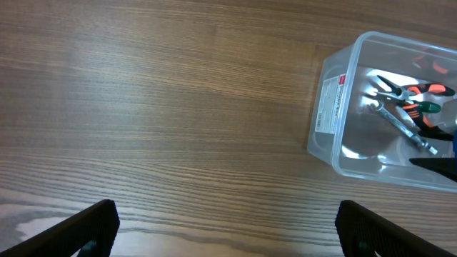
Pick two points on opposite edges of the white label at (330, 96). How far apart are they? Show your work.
Real size ≈ 8.2 cm
Edges: (324, 132), (334, 77)
Apparent size = √((334 - 324)² + (132 - 77)²) = 56 px
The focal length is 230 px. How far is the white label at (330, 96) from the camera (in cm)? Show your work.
Depth = focal length · real size / apparent size = 230 · 8.2 / 56 = 33.7 cm
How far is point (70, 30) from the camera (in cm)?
32.6
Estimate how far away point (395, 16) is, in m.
0.391
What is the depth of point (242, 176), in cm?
37.9
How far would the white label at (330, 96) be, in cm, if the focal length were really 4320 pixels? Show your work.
Depth = focal length · real size / apparent size = 4320 · 8.2 / 56 = 632.6 cm
